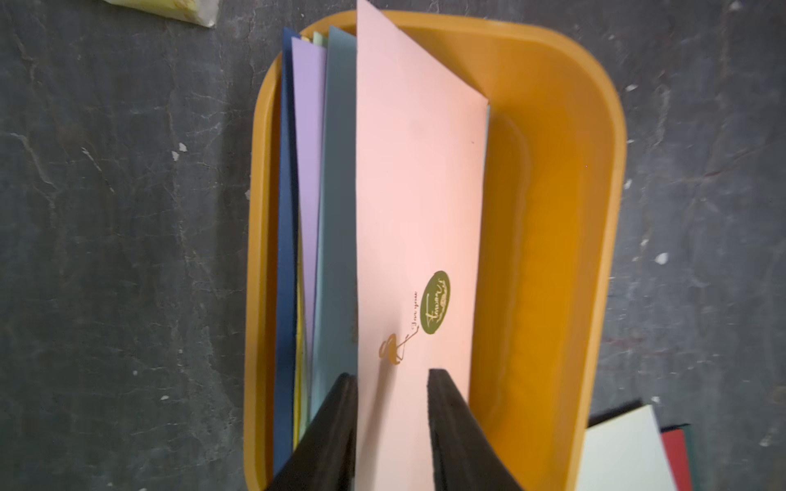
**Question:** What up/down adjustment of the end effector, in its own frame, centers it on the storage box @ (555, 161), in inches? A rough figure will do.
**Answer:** 2 inches up

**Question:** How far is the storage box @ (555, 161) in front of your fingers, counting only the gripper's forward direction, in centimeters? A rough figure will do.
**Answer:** approximately 9 centimeters

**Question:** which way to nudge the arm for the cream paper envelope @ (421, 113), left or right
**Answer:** right

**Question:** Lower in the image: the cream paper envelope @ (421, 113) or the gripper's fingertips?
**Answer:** the gripper's fingertips

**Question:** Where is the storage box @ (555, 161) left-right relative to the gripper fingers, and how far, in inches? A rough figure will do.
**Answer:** 4 inches right

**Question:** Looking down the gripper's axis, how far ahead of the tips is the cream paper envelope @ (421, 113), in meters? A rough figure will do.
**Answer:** approximately 0.06 meters

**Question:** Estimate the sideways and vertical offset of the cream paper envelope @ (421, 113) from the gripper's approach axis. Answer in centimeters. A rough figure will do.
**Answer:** 1 centimeter right, then 8 centimeters up

